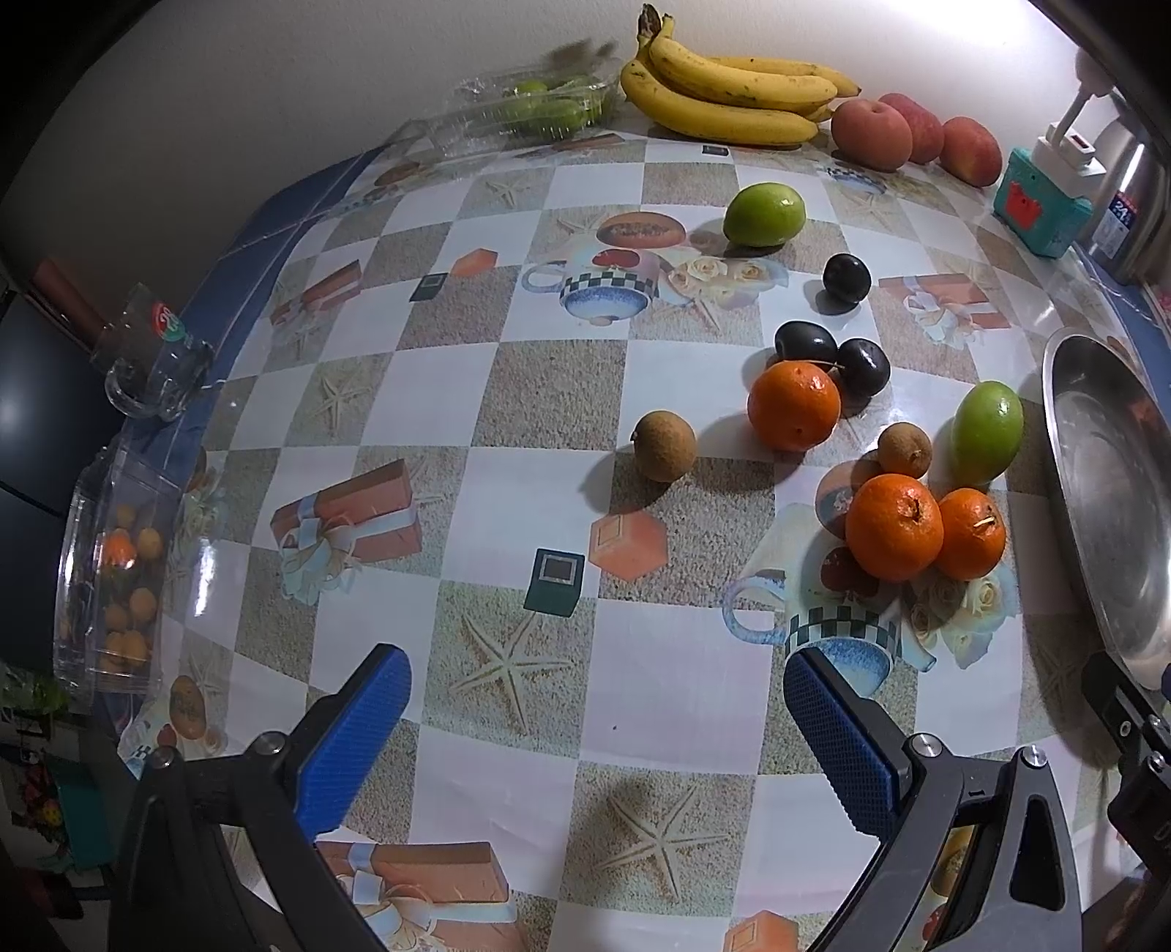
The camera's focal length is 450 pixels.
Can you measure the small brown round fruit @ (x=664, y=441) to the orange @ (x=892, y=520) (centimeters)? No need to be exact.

9cm

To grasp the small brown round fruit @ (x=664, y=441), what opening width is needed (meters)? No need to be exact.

0.02m

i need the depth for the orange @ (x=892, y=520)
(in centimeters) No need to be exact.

13cm

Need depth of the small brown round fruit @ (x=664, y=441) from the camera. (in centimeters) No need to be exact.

16cm

